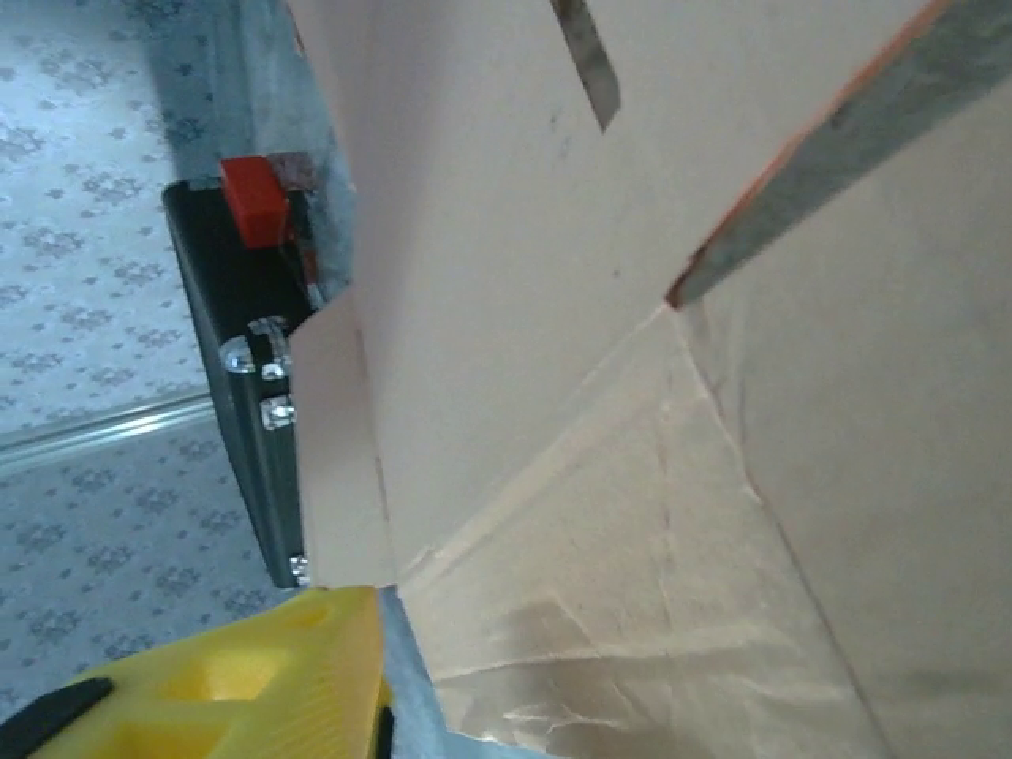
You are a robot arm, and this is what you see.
**Horizontal centring check: should the red block seen at x=255, y=193 move left or right, with the camera held still?
[1] right [2] left**
1

**Does the black case seen at x=241, y=285 have to move left or right to be centred horizontally in the picture?
[1] right [2] left**
1

**Is the width of the red block seen at x=255, y=193 greater than 0.6 in?
[1] No [2] Yes**
2

